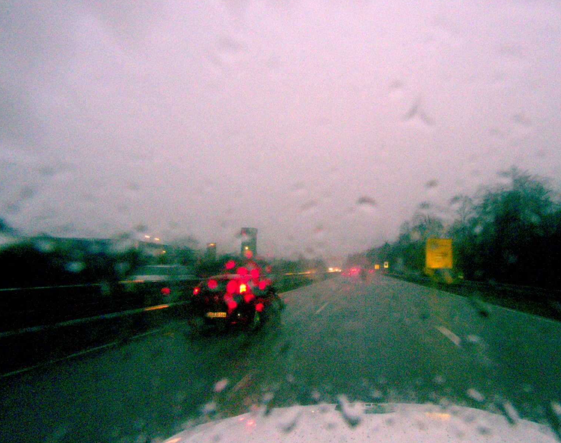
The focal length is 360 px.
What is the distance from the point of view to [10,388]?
5321 millimetres

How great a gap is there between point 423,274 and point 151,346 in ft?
122

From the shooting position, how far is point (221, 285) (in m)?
8.17

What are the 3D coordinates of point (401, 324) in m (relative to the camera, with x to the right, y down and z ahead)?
(3.24, 2.71, 9.05)

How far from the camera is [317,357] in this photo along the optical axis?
6132mm

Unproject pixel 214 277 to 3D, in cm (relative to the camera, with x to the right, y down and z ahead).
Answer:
(-131, 116, 791)

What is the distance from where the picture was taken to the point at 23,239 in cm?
5265

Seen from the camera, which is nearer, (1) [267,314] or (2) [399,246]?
(1) [267,314]

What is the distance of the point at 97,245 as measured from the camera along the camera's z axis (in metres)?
60.1

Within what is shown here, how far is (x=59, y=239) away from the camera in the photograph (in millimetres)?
52952

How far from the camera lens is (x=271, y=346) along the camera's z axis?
23.9ft

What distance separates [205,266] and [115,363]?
2273mm

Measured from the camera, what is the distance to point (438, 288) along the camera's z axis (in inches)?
1517

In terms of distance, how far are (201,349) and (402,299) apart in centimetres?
3649

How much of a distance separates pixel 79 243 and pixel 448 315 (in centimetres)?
5040

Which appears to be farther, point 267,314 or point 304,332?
point 267,314

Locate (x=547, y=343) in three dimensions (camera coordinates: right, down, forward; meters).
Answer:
(5.25, 2.33, 5.99)

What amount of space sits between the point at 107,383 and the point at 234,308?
2.76 metres

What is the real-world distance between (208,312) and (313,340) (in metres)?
2.25

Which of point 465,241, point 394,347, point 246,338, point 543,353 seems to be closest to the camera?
point 543,353

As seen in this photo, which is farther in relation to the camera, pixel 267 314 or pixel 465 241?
pixel 465 241

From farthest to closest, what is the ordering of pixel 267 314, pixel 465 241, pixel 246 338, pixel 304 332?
pixel 465 241, pixel 267 314, pixel 304 332, pixel 246 338

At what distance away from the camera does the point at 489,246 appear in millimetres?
36676
